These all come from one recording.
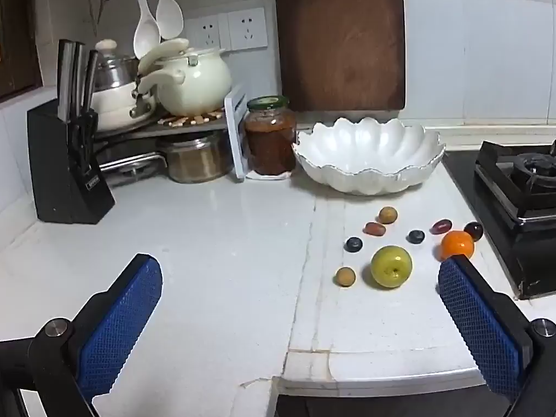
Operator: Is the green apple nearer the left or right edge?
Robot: right
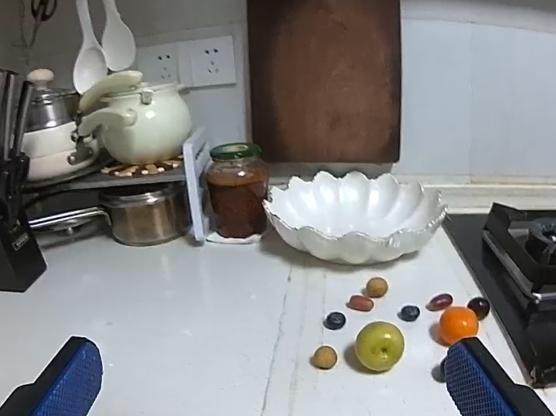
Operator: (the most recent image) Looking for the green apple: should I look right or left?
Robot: right
